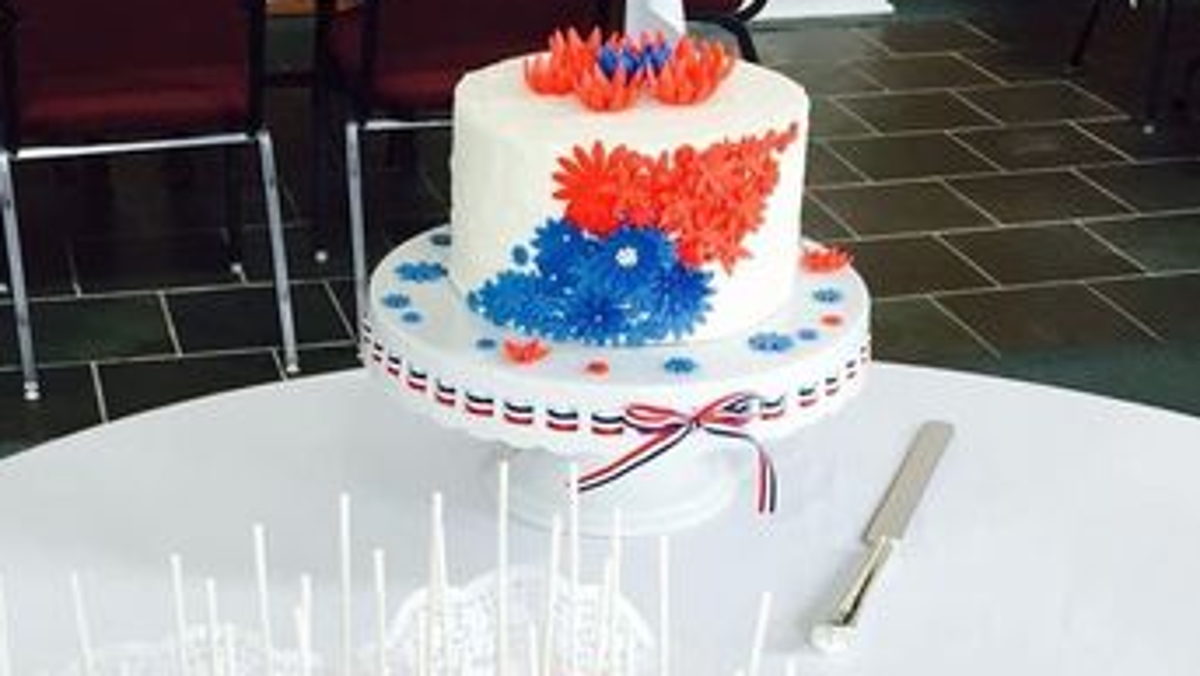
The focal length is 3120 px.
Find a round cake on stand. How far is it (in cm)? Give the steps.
Position in the image: (624, 281)
Edge pixels: (613, 40), (634, 530)
Apparent size = sqrt((634 - 613)^2 + (530 - 40)^2) = 490 px
True size ≈ 27.6 cm
Depth = focal length * true size / apparent size = 3120 * 27.6 / 490 = 175.7 cm
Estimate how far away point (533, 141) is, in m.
1.752
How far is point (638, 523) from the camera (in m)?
1.752
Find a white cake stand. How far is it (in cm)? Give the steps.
Position in the image: (620, 394)
Edge pixels: (369, 366), (848, 401)
Apparent size = sqrt((848 - 369)^2 + (401 - 366)^2) = 480 px
True size ≈ 26.8 cm
Depth = focal length * true size / apparent size = 3120 * 26.8 / 480 = 174.2 cm
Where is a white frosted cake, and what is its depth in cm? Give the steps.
Position in the image: (627, 190)
Edge pixels: (453, 201), (802, 183)
Apparent size = sqrt((802 - 453)^2 + (201 - 183)^2) = 349 px
True size ≈ 19.8 cm
Depth = focal length * true size / apparent size = 3120 * 19.8 / 349 = 177.0 cm
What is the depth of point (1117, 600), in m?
1.665
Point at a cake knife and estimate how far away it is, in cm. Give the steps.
Position in the image: (883, 534)
Edge pixels: (823, 649), (942, 422)
Apparent size = sqrt((942 - 823)^2 + (649 - 422)^2) = 256 px
True size ≈ 14.4 cm
Depth = focal length * true size / apparent size = 3120 * 14.4 / 256 = 175.5 cm
